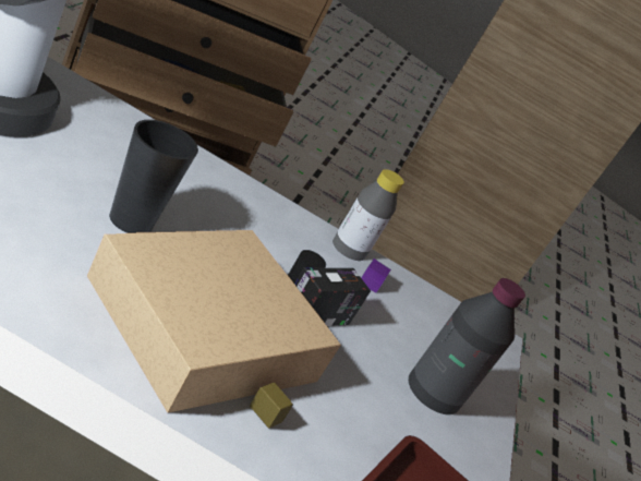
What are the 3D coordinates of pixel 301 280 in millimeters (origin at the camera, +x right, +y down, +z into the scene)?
(-20, 42, 883)

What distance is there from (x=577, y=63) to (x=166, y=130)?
1.453m

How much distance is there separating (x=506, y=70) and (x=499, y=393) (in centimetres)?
131.3

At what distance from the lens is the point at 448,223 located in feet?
7.584

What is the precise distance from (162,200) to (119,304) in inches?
5.76

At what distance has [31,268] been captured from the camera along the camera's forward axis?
2.519 feet

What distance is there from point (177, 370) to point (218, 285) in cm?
11.6

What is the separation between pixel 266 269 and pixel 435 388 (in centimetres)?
21.4

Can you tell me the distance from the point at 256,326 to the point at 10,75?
395 millimetres

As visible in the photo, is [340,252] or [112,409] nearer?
[112,409]

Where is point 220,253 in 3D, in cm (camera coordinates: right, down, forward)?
(-9.8, 1.3, 82.8)

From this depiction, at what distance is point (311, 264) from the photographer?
905mm

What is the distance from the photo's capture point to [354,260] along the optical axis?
1.049 m

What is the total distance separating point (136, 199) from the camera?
0.850 m

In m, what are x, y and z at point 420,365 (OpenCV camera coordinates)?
(0.105, 0.132, 0.885)

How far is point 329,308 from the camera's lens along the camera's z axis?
2.912 ft

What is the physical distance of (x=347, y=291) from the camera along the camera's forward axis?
0.883 m

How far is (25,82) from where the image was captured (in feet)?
2.993

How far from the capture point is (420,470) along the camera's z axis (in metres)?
0.790
